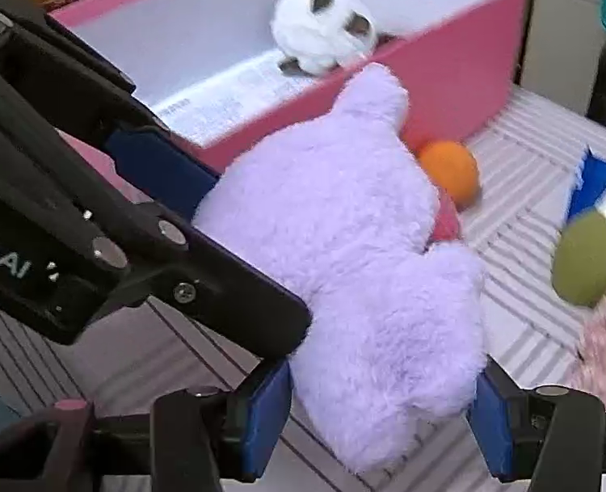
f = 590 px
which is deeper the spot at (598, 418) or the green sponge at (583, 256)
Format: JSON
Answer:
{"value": "green sponge at (583, 256)"}
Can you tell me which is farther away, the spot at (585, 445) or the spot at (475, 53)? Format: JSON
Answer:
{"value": "spot at (475, 53)"}
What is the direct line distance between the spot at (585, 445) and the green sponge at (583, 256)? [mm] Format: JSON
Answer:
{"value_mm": 240}
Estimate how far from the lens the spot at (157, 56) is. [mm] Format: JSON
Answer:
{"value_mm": 436}
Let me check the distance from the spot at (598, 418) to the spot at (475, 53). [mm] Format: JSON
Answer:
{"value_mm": 326}
